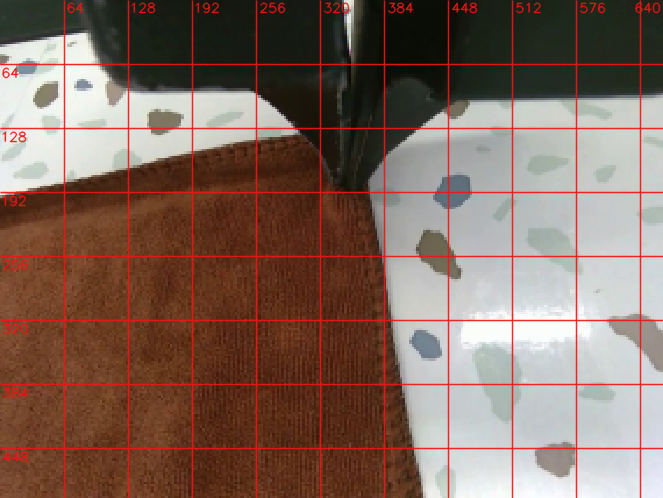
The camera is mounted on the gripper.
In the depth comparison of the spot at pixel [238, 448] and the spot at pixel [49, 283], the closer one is the spot at pixel [238, 448].
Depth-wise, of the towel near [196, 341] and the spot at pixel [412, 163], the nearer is the towel near [196, 341].
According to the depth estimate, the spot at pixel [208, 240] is 5.8 inches from the camera.
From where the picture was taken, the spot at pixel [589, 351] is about 4.5 inches away.
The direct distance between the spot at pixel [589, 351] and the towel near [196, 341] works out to 4.6 inches.
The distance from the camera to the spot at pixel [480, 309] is 4.9 inches.
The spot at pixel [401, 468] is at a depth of 4.1 inches.
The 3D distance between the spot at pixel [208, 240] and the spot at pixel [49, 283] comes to 2.4 inches.
